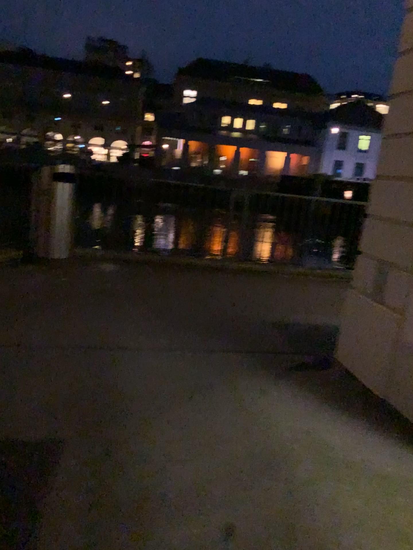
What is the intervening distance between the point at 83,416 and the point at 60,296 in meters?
2.10

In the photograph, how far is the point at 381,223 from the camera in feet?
9.96

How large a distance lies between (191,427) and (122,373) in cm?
71

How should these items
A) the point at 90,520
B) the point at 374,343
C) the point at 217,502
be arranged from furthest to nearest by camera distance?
the point at 374,343 > the point at 217,502 > the point at 90,520

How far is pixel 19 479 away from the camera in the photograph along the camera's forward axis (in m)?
1.93

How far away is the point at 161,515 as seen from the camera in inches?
69.6

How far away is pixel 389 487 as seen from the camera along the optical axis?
206 cm

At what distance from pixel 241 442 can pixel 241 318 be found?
2.03 meters

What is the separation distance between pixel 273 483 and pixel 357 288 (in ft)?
5.41

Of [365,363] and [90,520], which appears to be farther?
[365,363]

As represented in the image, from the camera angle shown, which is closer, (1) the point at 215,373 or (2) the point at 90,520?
(2) the point at 90,520

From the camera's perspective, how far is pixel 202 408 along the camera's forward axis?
2586 millimetres

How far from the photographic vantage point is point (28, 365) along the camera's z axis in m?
2.92

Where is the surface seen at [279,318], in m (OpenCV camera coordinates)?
(0.71, 0.47, 4.38)

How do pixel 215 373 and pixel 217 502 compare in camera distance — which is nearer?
pixel 217 502

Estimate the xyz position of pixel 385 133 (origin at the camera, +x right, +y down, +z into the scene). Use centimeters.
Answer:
(120, -91, 305)

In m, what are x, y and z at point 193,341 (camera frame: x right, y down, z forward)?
(-0.09, 0.57, 3.57)

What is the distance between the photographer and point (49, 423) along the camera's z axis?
2.34 meters

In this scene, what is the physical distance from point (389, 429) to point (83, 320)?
2.41m

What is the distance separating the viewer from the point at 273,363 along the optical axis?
3.34 meters

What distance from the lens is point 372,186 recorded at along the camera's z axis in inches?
121

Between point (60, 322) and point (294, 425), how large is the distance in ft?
6.79

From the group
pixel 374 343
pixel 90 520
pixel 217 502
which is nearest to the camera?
pixel 90 520
